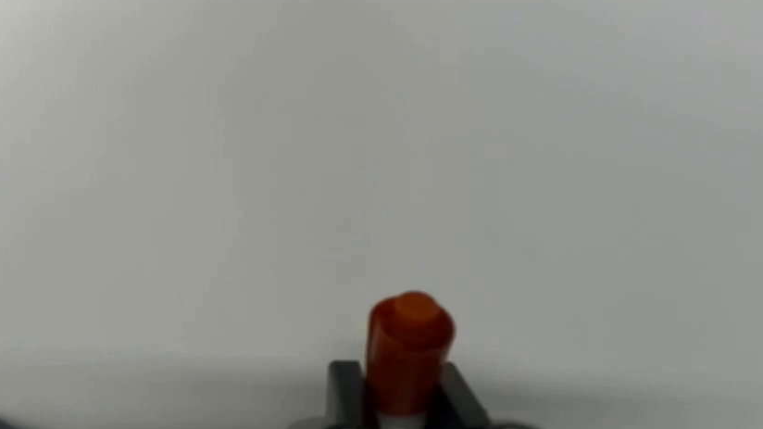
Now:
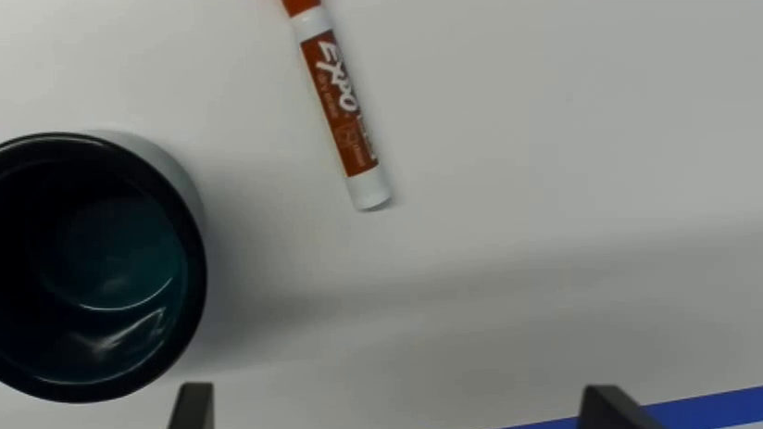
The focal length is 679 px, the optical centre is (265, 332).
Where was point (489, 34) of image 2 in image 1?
[487, 378]
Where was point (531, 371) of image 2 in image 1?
out of view
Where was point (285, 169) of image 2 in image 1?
out of view
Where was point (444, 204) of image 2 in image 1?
out of view
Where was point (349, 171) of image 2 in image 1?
out of view
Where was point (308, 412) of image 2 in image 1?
out of view
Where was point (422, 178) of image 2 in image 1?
out of view
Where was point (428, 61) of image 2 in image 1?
hidden
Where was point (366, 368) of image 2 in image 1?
out of view
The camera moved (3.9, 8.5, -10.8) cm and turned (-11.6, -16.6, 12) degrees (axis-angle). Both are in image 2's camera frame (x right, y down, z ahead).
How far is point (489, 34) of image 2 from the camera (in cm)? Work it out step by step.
Same point in image 1: (487, 378)
Lens distortion: small
Without the rotation = (487, 378) rotated by (11.6, 16.6, -12) degrees = (730, 157)
Disparity in x = 730 − 489 = 241 px
Pixels from centre = 730 − 265 = 465 px
Depth = (focal length × move right − pixels from centre × move ahead) / disparity = (679 × 3.9 − 465 × (-10.8)) / 241 = (2648.1 − (-5022)) / 241 = 7670.1 / 241 = 31.8 cm
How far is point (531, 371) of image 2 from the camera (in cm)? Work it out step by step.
Same point in image 1: out of view, so can't triangulate
Depth ≈ 38.3 cm
